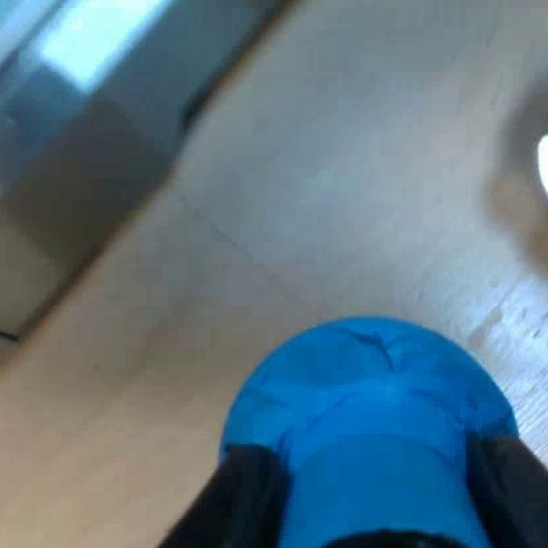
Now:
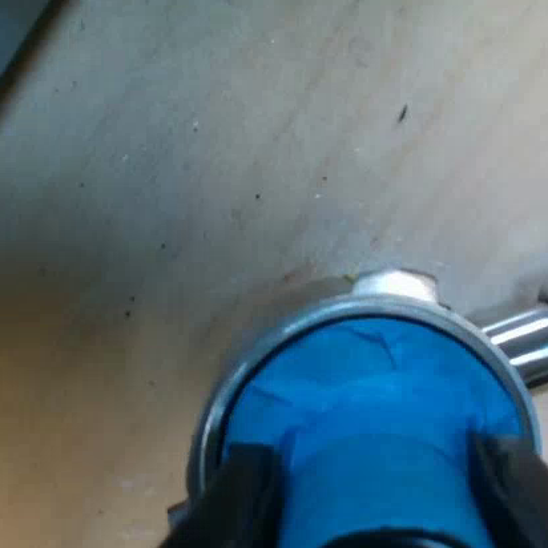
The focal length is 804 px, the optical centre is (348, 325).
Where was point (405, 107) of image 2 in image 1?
out of view
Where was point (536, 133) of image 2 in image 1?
out of view
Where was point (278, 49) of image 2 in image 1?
out of view
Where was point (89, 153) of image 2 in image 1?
out of view
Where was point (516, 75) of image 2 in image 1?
out of view
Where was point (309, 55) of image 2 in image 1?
out of view
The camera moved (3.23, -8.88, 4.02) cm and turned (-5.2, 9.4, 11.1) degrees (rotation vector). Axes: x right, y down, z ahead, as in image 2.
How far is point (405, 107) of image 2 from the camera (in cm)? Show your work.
Same point in image 1: out of view, so can't triangulate
Estimated depth ~ 17.7 cm
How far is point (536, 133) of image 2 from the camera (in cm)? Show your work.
Same point in image 1: out of view, so can't triangulate
Estimated depth ~ 18.1 cm
